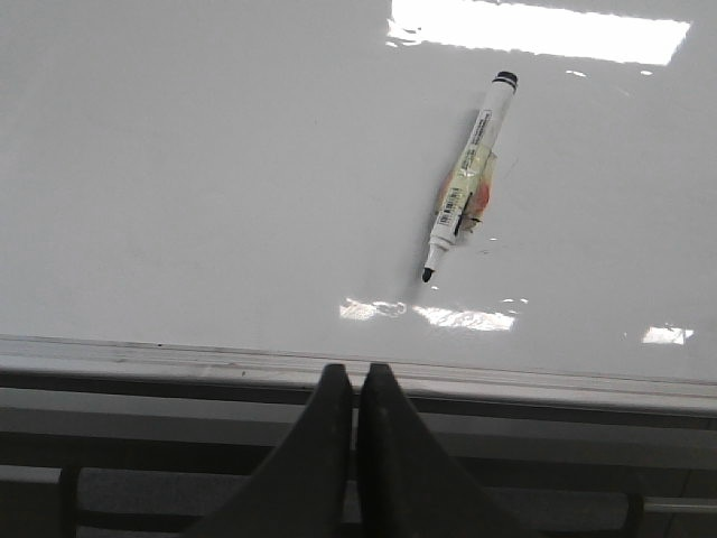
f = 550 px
Say the depth of the spot at pixel (394, 244). Give it in inches. Just the number.
13.1
From this vantage point, how far off is the spot at pixel (370, 297) in inches? Just the number.
12.8
Depth estimate for the spot at pixel (555, 435), please. Give it in inches. Just the number.
13.5
Report the depth value at the spot at pixel (569, 325). Give it in inches. Just the number.
13.2
Depth to the spot at pixel (223, 136), please. Give it in inches. Just the number.
13.2
